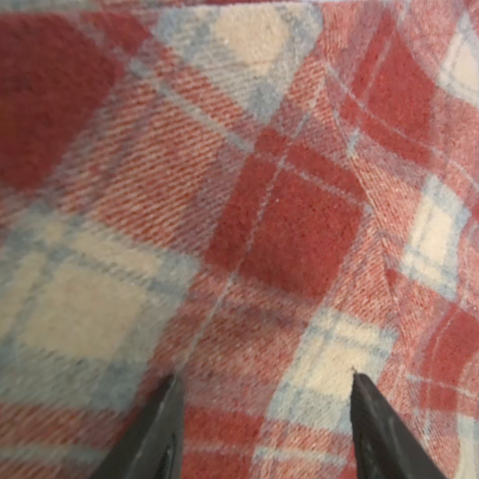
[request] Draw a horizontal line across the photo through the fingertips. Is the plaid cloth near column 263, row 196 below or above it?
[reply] Above
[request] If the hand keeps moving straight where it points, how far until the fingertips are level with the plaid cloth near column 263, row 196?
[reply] Approximately 3.2 centimetres
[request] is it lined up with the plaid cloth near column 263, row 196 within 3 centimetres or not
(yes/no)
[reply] No
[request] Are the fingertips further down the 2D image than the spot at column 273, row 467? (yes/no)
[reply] No
